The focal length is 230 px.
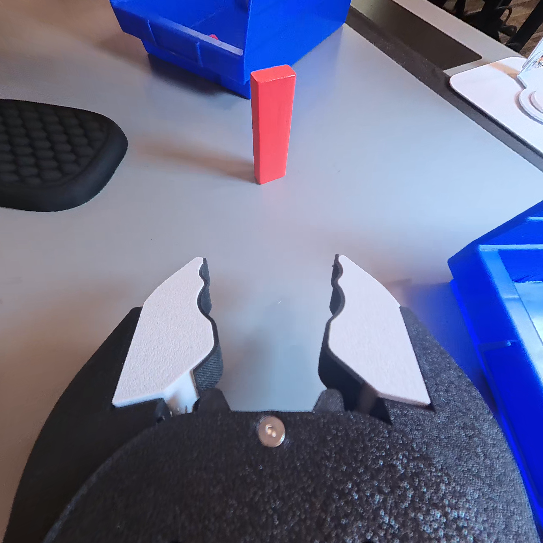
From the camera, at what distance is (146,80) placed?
0.990ft

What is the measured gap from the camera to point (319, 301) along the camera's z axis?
0.610ft

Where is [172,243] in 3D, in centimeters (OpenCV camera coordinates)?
(-8.8, -2.5, 20.4)

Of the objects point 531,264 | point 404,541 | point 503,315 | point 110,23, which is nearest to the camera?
point 404,541

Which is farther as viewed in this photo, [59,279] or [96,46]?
[96,46]

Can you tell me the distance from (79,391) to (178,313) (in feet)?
0.111

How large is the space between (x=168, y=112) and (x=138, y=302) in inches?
9.41

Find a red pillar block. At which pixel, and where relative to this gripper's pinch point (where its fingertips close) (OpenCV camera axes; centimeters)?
(273, 123), offset (0.2, -11.0, 3.7)

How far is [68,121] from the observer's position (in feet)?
0.771

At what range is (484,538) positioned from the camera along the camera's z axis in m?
0.037

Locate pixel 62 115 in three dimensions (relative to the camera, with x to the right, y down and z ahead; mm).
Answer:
(-218, -162, 237)

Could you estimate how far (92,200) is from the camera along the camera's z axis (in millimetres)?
219

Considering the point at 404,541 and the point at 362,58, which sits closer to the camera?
the point at 404,541

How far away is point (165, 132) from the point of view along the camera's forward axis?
262 mm

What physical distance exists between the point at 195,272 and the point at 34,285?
0.561 ft

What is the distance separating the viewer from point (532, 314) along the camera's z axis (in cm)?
18.4

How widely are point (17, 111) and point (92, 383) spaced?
13.45 inches

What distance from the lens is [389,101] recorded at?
0.298m
